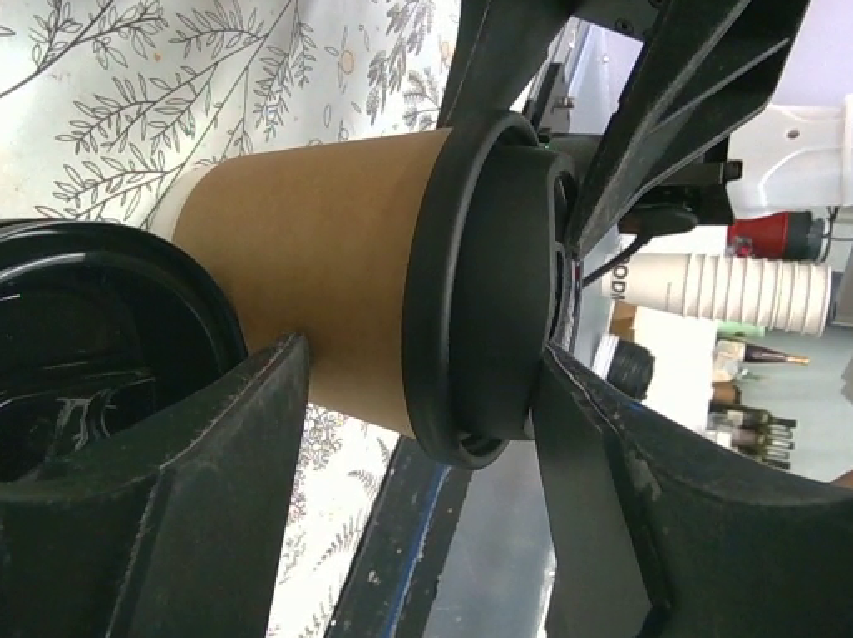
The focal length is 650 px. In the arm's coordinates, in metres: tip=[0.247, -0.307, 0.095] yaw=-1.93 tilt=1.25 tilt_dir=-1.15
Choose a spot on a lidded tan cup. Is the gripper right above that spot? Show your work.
Lidded tan cup: at (320, 283)
Where the gripper would land: (156, 316)
Offset right in the image ≈ -0.010 m, after correcting for the viewing angle (in raw pixels, the point is right of the landing spot)
Offset up in the image ≈ 0.016 m
Image right, in the arm's axes = (cos(yaw), sin(yaw)) = (cos(-1.93), sin(-1.93)) = (-0.352, -0.936)
Image up, in the arm's axes = (-sin(yaw), cos(yaw)) = (0.936, -0.352)
Move = offset right × image right + offset up × image up = -0.010 × (-0.352, -0.936) + 0.016 × (0.936, -0.352) = (0.018, 0.004) m
Target = tip + move = (0.247, -0.307) + (0.018, 0.004) = (0.265, -0.303) m
Length of the move = √(0.018² + 0.004²) = 0.018 m
Lined up (within 0.02 m)? 0.018 < 0.02, so yes
